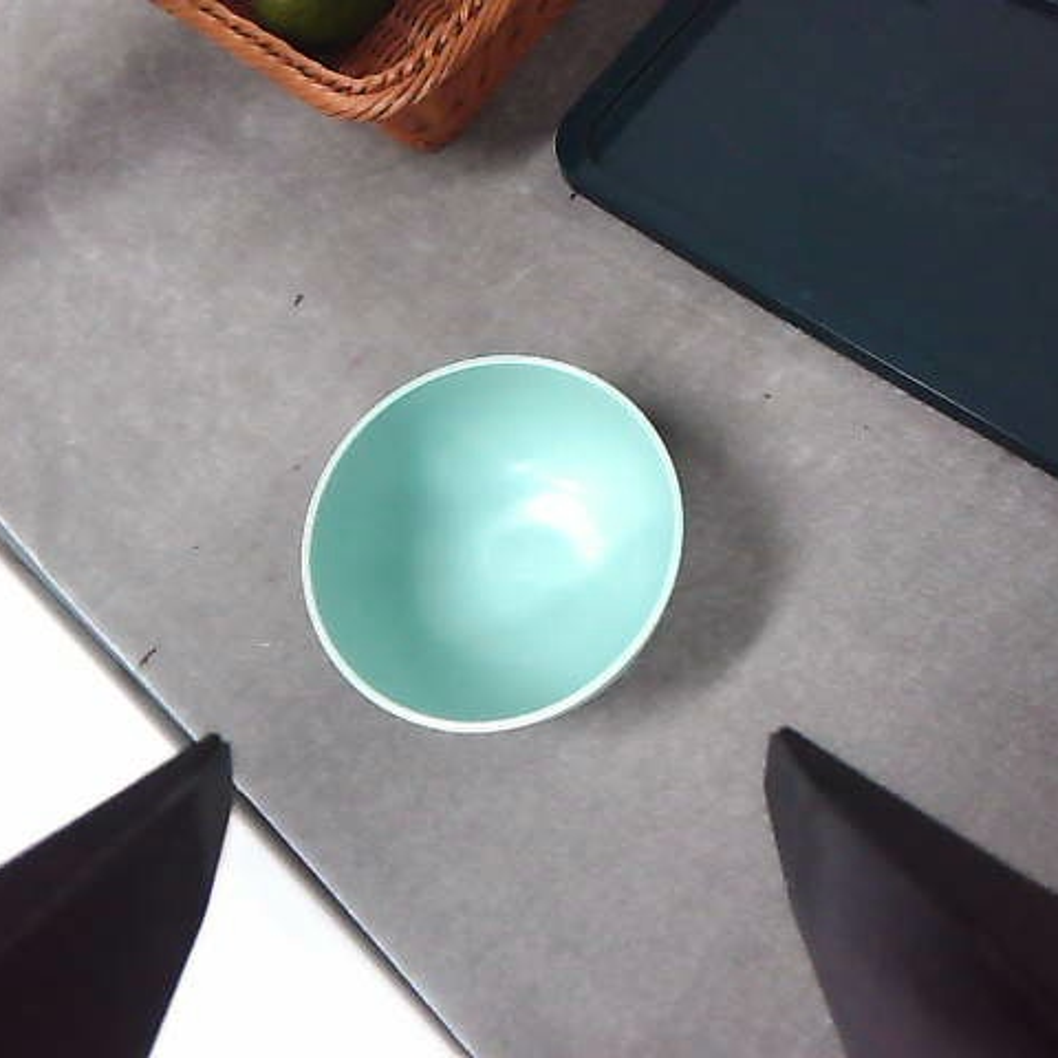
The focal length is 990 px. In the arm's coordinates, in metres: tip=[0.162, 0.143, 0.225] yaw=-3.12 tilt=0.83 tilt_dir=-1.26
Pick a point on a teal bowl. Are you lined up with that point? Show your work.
Teal bowl: at (494, 545)
Spot straight below the gripper: (694, 884)
Error right in the picture ≈ -0.061 m
Error up in the picture ≈ 0.112 m
Picture right, in the arm's axes = (cos(yaw), sin(yaw)) = (cos(-3.12), sin(-3.12)) = (-1.000, -0.022)
Picture up, in the arm's axes = (-sin(yaw), cos(yaw)) = (0.022, -1.000)
Move = error right · picture right + error up · picture up = -0.061 · (-1.000, -0.022) + 0.112 · (0.022, -1.000) = (0.063, -0.111) m
New position = tip + move = (0.162, 0.143) + (0.063, -0.111) = (0.225, 0.032) m
Distance to move = √(0.063² + (-0.111)²) = 0.128 m
Lined up (within 0.02 m)? 0.128 ≥ 0.02, so no
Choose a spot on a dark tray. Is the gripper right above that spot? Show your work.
Dark tray: at (920, 201)
Spot straight below the gripper: (694, 884)
Error right in the picture ≈ 0.096 m
Error up in the picture ≈ 0.229 m
Picture right, in the arm's axes = (cos(yaw), sin(yaw)) = (cos(-3.12), sin(-3.12)) = (-1.000, -0.022)
Picture up, in the arm's axes = (-sin(yaw), cos(yaw)) = (0.022, -1.000)
Move = error right · picture right + error up · picture up = 0.096 · (-1.000, -0.022) + 0.229 · (0.022, -1.000) = (-0.091, -0.231) m
New position = tip + move = (0.162, 0.143) + (-0.091, -0.231) = (0.071, -0.088) m
Distance to move = √((-0.091)² + (-0.231)²) = 0.248 m
Lined up (within 0.02 m)? 0.248 ≥ 0.02, so no
